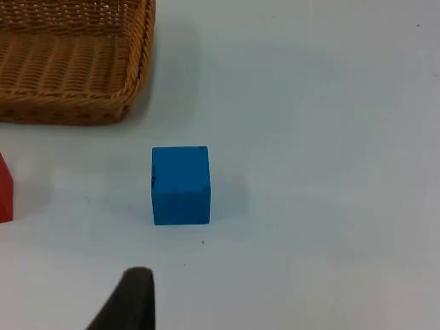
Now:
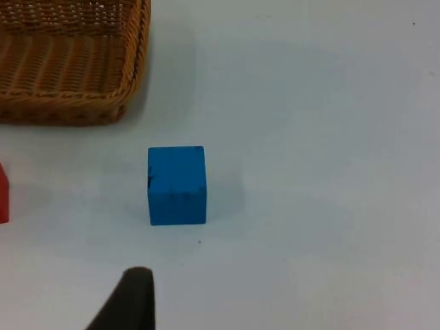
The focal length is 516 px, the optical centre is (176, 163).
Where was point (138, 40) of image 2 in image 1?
[142, 40]
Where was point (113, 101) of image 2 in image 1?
[117, 101]
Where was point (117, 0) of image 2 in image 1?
[122, 0]
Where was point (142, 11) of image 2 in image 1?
[146, 11]
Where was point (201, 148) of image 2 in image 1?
[205, 148]
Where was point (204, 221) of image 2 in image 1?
[207, 221]
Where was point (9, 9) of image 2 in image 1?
[14, 9]
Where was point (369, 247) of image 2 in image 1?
[373, 248]
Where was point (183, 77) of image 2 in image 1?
[187, 78]
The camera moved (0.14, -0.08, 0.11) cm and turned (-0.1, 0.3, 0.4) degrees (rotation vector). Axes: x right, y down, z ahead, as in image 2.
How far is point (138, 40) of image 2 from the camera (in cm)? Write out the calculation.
In image 1: (142, 40)
Lens distortion: small
Without the rotation = (142, 40) rotated by (0.1, -0.3, -0.4) degrees = (138, 39)
Shift in y = 39 - 40 = -1 px, too small to triangulate
Depth by eye ~ 52.9 cm
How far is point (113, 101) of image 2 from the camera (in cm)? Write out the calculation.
In image 1: (117, 101)
Lens distortion: small
Without the rotation = (117, 101) rotated by (0.1, -0.3, -0.4) degrees = (114, 100)
Shift in x = 114 - 113 = 1 px, too small to triangulate
Depth by eye ~ 47.3 cm
